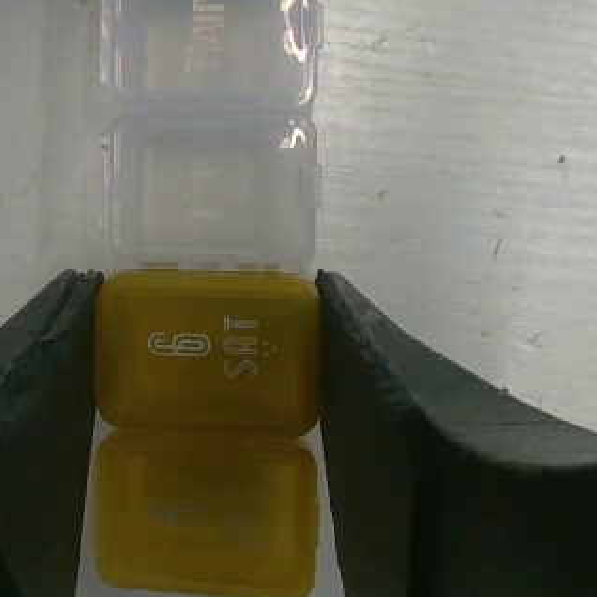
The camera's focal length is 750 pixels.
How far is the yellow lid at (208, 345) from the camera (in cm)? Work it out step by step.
Real span ~ 2.7 cm
Edge pixels: (206, 427), (210, 273)
Apparent span = sqrt((210 - 206)**2 + (427 - 273)**2) = 154 px
Distance = focal length * real span / apparent span = 750 * 2.7 / 154 = 13.1 cm
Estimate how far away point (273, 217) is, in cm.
13.4
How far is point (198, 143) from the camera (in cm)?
13.5
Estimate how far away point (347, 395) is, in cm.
10.8
